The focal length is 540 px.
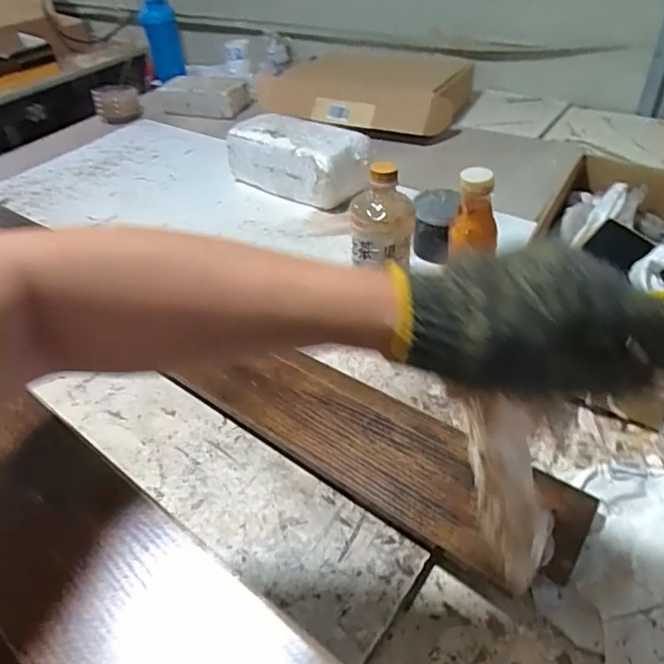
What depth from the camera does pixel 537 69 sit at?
4.159ft

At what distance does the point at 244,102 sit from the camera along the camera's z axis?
134.0cm

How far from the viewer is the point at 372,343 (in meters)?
0.268

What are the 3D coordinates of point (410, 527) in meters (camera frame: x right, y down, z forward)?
(0.067, 0.167, 0.464)

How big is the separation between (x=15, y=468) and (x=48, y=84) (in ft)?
6.787

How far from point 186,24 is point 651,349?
212.8 centimetres

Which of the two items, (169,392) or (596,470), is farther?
(169,392)

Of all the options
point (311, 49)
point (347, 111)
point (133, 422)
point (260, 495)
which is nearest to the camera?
point (260, 495)

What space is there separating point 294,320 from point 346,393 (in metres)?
0.313

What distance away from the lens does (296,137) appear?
34.44 inches

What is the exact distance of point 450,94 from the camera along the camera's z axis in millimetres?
1101

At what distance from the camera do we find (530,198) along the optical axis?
104.1cm

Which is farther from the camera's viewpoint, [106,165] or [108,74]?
[108,74]

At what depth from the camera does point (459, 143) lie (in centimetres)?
108.2

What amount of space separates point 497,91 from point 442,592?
46.80 inches

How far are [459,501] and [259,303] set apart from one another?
0.966ft

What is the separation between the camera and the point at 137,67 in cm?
201.9

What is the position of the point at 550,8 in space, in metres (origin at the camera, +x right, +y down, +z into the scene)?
(0.493, -0.731, 1.212)

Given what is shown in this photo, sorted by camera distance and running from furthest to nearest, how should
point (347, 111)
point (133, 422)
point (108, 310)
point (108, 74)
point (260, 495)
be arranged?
point (108, 74) → point (347, 111) → point (133, 422) → point (260, 495) → point (108, 310)

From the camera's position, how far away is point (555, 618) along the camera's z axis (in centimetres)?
42.7

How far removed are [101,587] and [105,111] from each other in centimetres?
139.8

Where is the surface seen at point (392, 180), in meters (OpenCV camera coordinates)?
(0.063, -0.158, 0.560)

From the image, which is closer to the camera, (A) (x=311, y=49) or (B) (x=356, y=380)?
(B) (x=356, y=380)
